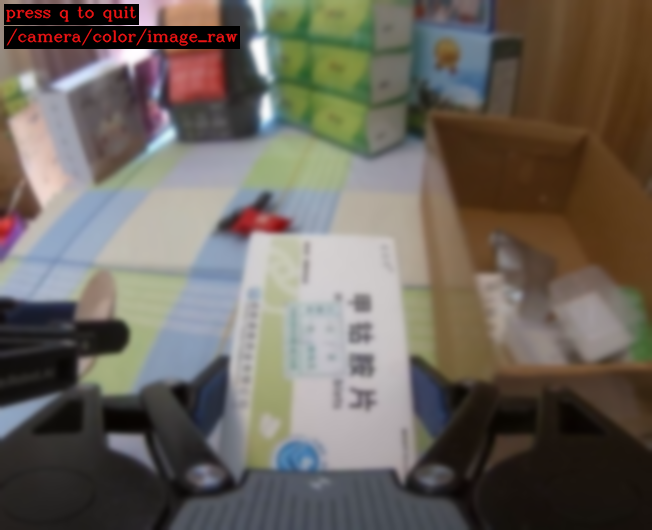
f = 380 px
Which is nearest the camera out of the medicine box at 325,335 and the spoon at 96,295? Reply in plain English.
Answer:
In the comparison between the medicine box at 325,335 and the spoon at 96,295, the closer to the camera is the medicine box.
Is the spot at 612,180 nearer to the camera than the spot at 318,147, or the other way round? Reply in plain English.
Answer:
The nearer to the camera, of the spot at 318,147 and the spot at 612,180, is the spot at 612,180.
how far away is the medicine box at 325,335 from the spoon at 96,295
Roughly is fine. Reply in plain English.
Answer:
The segment joining the spoon at 96,295 and the medicine box at 325,335 has a length of 15 centimetres.
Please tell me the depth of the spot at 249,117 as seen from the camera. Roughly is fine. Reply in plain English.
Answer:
Measured from the camera, the spot at 249,117 is 63 centimetres away.
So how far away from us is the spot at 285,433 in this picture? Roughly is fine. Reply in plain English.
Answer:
The estimated depth of the spot at 285,433 from the camera is 11 centimetres.
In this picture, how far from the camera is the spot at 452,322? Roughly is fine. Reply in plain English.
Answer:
The spot at 452,322 lies at roughly 25 centimetres from the camera.
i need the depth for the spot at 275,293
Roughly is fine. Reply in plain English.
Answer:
The spot at 275,293 is at a depth of 15 centimetres.
